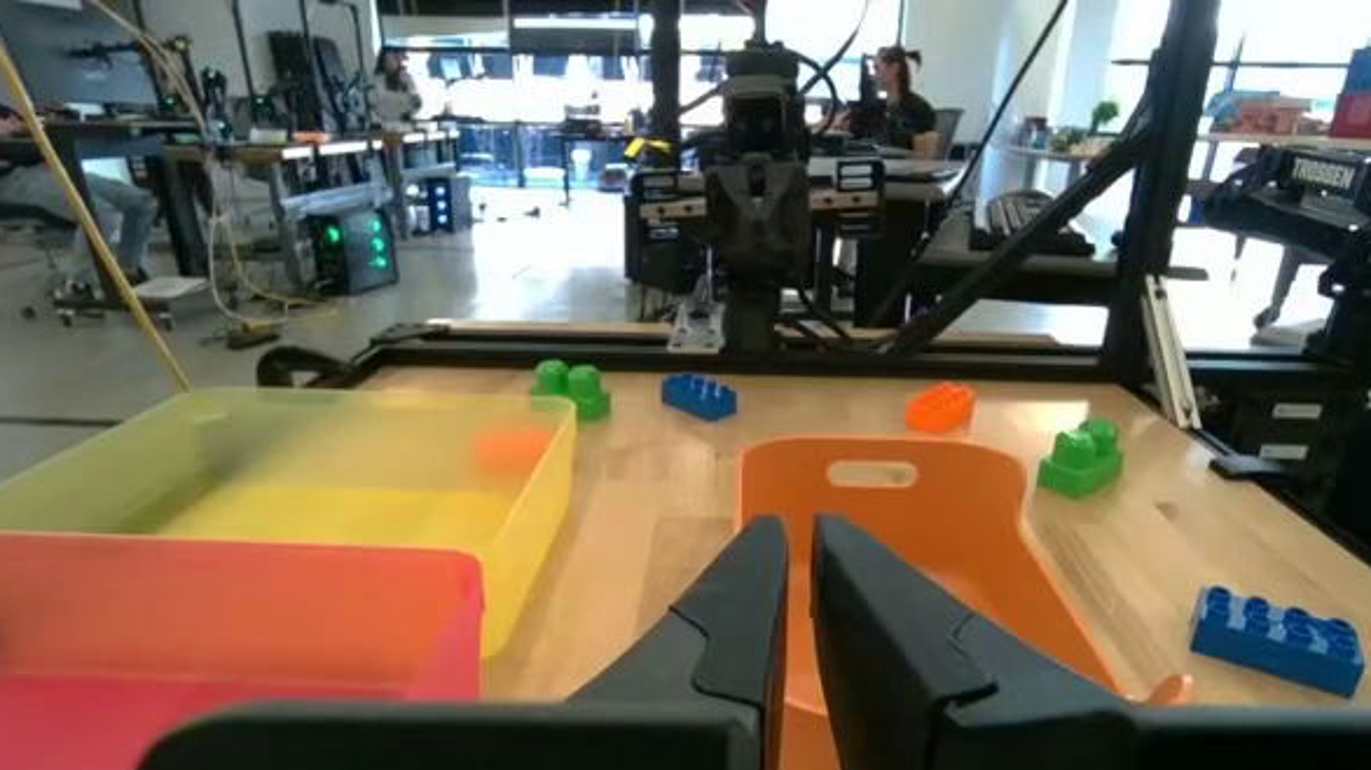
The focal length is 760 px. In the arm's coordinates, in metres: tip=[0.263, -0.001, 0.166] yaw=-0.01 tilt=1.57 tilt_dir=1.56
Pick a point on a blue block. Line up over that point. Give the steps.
Blue block: at (1262, 635)
Spot straight below the gripper: below the image
Gap right in the image: about 0.239 m
Gap up in the image: about 0.199 m
Image right, in the arm's axes = (cos(yaw), sin(yaw)) = (cos(-0.01), sin(-0.01)) = (1.000, -0.010)
Image up, in the arm's axes = (-sin(yaw), cos(yaw)) = (0.010, 1.000)
Move = gap right * image right + gap up * image up = 0.239 * (1.000, -0.010) + 0.199 * (0.010, 1.000) = (0.241, 0.197) m
New position = tip + move = (0.263, -0.001) + (0.241, 0.197) = (0.504, 0.196) m
Distance to move = sqrt(0.241^2 + 0.197^2) = 0.311 m
Lined up already (within 0.02 m)? 0.311 >= 0.02, so no
